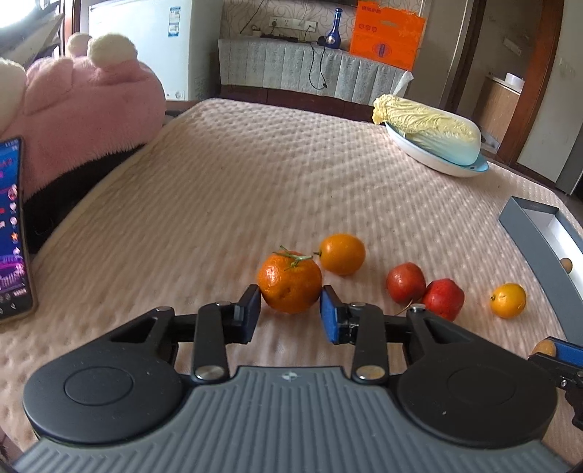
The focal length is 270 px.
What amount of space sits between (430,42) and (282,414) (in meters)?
2.239

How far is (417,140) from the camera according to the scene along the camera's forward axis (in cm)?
39.8

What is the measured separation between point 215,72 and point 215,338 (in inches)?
80.26

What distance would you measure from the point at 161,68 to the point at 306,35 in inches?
40.74

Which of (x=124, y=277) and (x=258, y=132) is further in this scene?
(x=258, y=132)

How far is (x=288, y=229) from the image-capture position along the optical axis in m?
0.231

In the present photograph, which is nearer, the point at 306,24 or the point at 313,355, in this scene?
the point at 313,355

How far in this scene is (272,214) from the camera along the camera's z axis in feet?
0.791

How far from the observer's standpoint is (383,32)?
47.78 inches

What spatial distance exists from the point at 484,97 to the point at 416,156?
134.40 inches

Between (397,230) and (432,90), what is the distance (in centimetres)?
205.7

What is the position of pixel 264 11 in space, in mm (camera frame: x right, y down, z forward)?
(-189, -1578, 1506)

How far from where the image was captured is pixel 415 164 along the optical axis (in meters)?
0.375

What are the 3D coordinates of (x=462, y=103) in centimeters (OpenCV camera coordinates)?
(217.7, -158.5, 268.0)

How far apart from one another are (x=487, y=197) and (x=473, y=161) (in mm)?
69

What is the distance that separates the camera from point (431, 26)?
4.490ft

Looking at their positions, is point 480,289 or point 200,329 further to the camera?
point 480,289

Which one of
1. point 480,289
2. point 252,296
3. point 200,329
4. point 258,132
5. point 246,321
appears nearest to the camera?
point 200,329

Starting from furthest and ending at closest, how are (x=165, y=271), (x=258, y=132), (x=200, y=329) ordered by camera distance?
(x=258, y=132), (x=165, y=271), (x=200, y=329)

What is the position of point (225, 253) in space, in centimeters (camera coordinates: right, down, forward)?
(-4.9, 1.9, 19.9)

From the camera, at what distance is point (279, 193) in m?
0.266

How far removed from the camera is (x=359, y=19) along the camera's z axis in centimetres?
119.2

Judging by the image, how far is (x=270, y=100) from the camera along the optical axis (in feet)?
5.296
